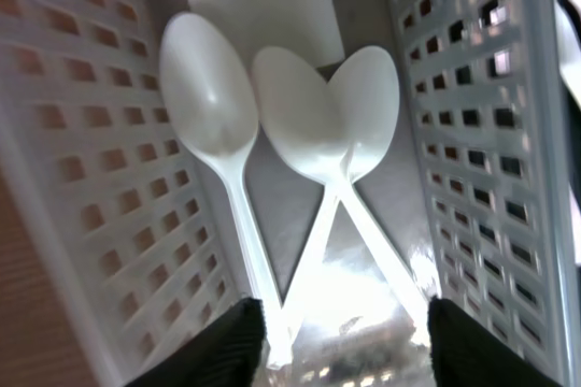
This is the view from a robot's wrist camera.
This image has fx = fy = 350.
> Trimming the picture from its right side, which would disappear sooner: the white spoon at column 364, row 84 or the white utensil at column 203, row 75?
The white spoon.
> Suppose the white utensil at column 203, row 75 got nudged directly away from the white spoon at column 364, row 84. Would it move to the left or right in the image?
Left.
